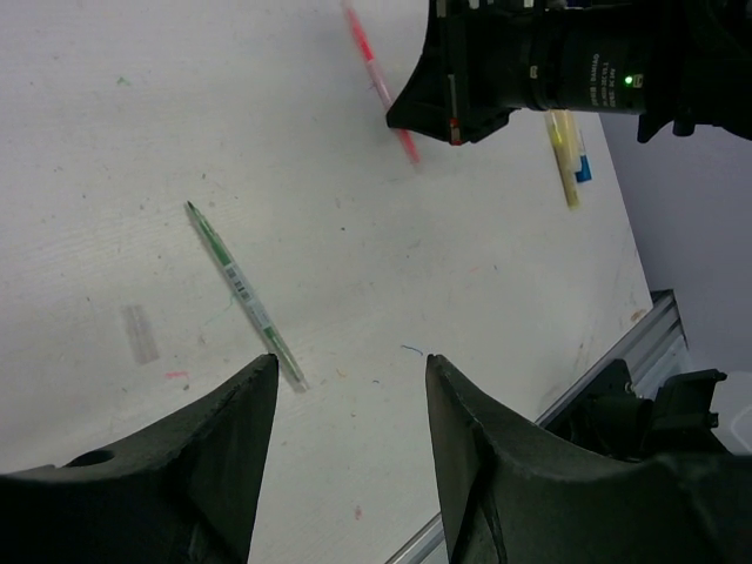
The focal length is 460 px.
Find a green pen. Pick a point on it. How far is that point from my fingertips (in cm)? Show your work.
Where the fingertips would meet: at (358, 361), depth: about 14.8 cm
Green pen: at (241, 293), depth: about 29.4 cm
Ahead = object depth - fingertip depth = 29.4 - 14.8 = 14.6 cm
Right of the fingertips: about -8.3 cm
Down from the fingertips: about -2.0 cm
Total distance = sqrt(ahead^2 + right^2 + down^2) = sqrt(14.6^2 + (-8.3)^2 + (-2.0)^2) = 16.9 cm
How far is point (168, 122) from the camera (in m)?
0.28
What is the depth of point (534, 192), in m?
0.51
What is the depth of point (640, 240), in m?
0.68
